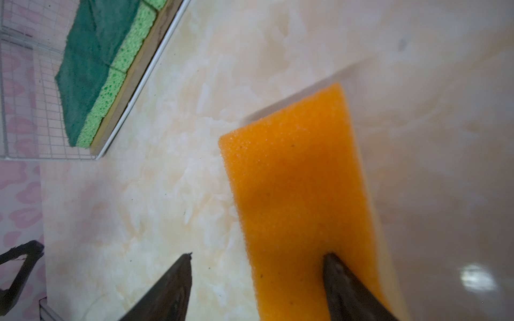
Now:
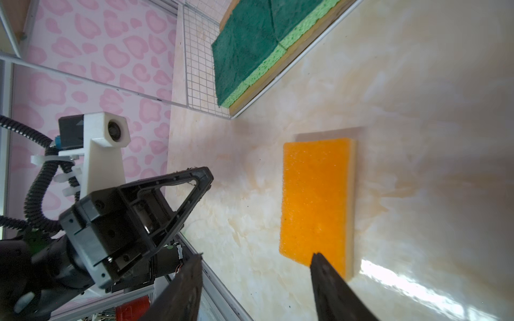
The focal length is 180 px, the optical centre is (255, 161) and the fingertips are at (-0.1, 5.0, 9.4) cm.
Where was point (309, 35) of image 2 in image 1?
[141, 56]
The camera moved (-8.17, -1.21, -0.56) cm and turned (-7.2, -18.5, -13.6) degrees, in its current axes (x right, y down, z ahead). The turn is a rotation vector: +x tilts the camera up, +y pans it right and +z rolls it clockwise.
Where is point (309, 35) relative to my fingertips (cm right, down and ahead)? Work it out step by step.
Match in image 1: (141, 56)
Lens distortion: small
Corrected for the turn = (141, 56) rotated by (7.2, 18.5, 13.6) degrees = (232, 21)
Parallax in x = 232 − 309 = -77 px
Pixels from centre = 232 − 255 = -23 px
Depth = (focal length × move right − pixels from centre × move ahead) / parallax = (180 × (-8.17) − (-23) × (-0.56)) / (-77) = (-1470.6 − 12.88) / (-77) = -1483.48 / (-77) = 19.3 cm
Right of the camera ≈ 5.8 cm
Down from the camera ≈ -12.7 cm
Offset = (right, down, depth) − fingertips = (5.8, -12.7, 19.3) − (-0.1, 5.0, 9.4) = (5.9, -17.7, 9.9) cm
Between the fingers? no
